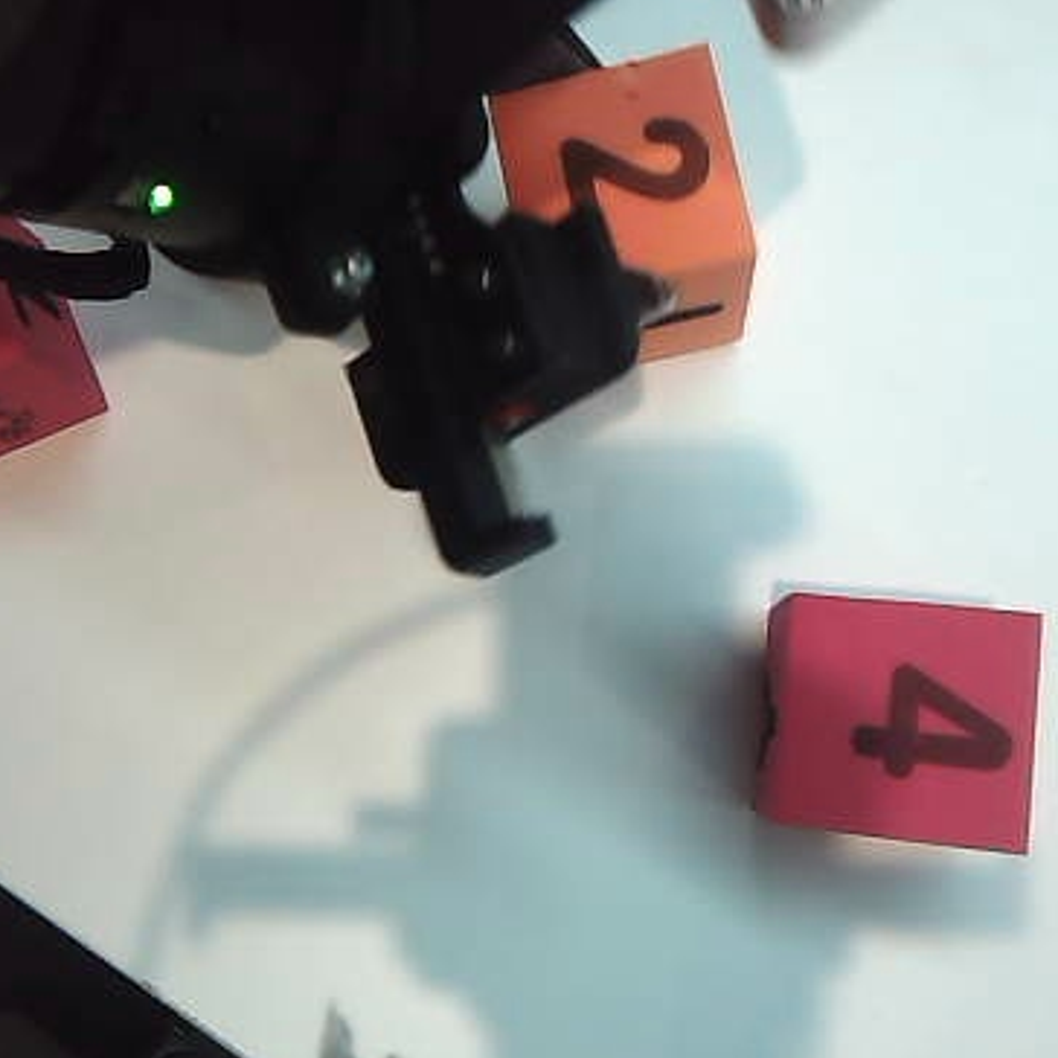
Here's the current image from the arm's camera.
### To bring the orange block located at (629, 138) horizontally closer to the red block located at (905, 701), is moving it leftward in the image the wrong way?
Yes

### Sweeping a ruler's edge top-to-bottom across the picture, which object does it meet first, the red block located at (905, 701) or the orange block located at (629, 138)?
The orange block

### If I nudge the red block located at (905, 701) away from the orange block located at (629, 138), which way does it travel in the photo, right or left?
Right

